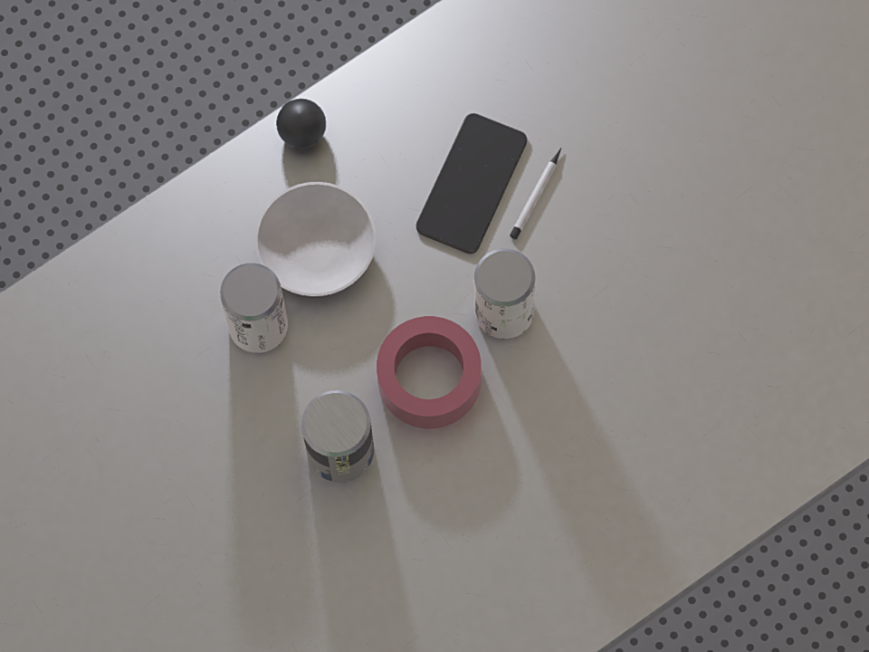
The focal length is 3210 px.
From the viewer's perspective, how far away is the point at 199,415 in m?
3.541

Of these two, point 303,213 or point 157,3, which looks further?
point 157,3

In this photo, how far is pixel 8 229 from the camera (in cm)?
456.0

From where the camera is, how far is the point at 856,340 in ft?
11.659

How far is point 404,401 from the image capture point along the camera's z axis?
3.491m

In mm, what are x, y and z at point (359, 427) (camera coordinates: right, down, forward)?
(-79, 108, 3419)

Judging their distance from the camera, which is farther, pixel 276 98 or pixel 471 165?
pixel 276 98

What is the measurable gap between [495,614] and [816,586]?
1019 millimetres

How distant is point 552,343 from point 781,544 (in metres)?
0.946

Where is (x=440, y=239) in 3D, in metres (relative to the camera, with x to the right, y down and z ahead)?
(0.007, -0.097, 3.591)

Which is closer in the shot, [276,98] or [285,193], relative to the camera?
[285,193]

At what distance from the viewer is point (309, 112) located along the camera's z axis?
3592 mm

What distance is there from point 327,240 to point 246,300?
0.180m

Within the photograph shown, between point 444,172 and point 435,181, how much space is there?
1.4 centimetres

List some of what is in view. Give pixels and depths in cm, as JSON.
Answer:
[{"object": "pen", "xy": [534, 196], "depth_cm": 360.3}, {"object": "ball", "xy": [300, 123], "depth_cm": 358.8}]

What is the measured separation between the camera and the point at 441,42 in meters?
3.674

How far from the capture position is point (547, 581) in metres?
3.475

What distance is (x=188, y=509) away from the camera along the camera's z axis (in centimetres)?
350.8
